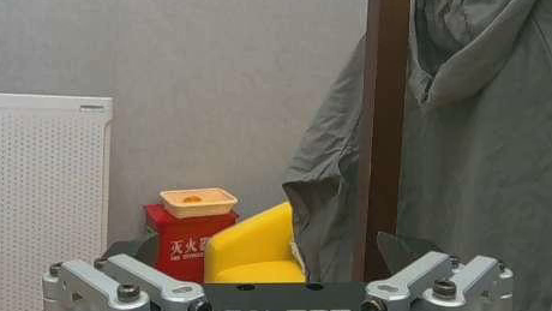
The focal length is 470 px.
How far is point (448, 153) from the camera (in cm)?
53.7
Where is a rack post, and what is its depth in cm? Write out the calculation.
Pixel: (381, 211)
Endpoints: (366, 58), (406, 60)
Apparent size = sqrt((406 - 366)**2 + (60 - 58)**2) = 40 px
True size ~ 4.4 cm
Depth = focal length * true size / apparent size = 470 * 4.4 / 40 = 51.7 cm
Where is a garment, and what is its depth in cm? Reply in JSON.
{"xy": [514, 169], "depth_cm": 44.1}
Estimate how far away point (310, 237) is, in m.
0.740
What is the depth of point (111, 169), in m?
1.918
